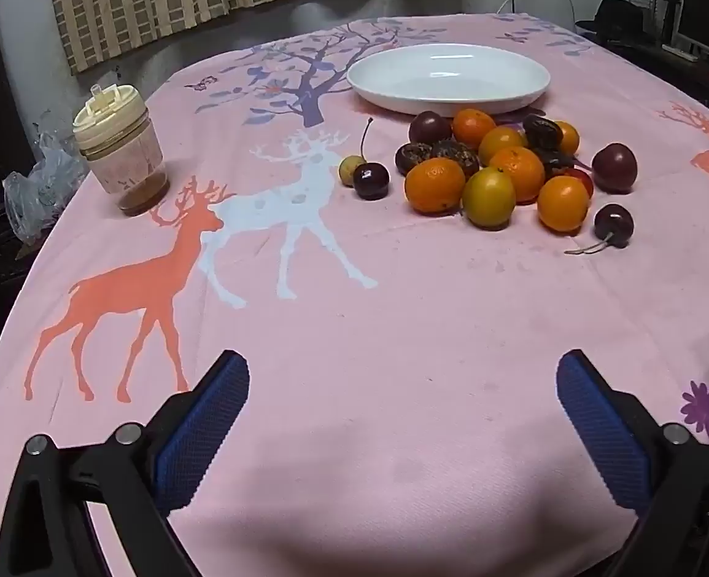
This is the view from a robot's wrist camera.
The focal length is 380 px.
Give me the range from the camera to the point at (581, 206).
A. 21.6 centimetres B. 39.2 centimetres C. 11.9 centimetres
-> A
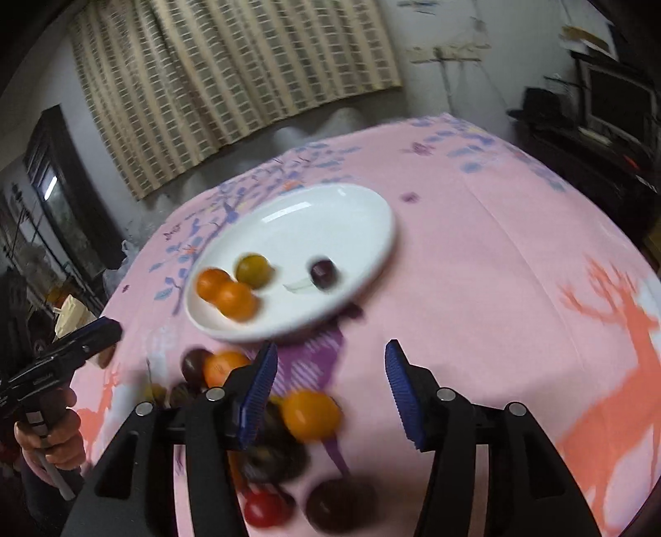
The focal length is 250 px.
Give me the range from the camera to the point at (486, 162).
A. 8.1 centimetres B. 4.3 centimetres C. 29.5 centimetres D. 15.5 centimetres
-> C
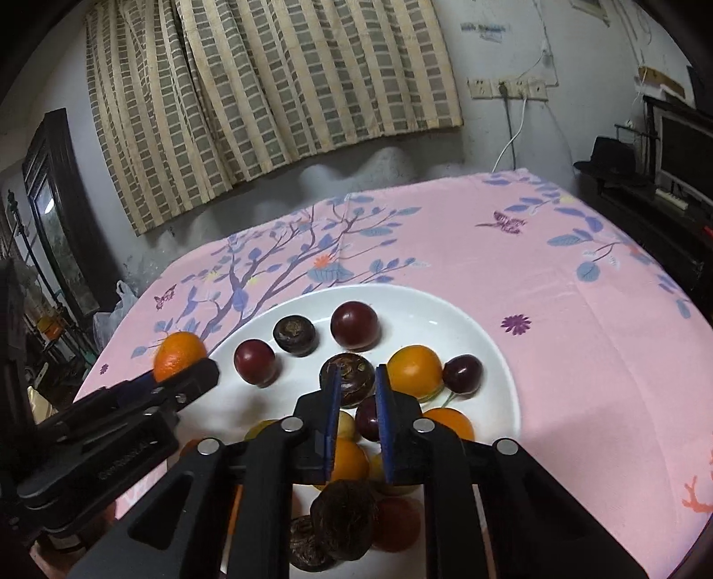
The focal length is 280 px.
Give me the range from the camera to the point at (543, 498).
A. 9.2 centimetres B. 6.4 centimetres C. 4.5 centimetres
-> C
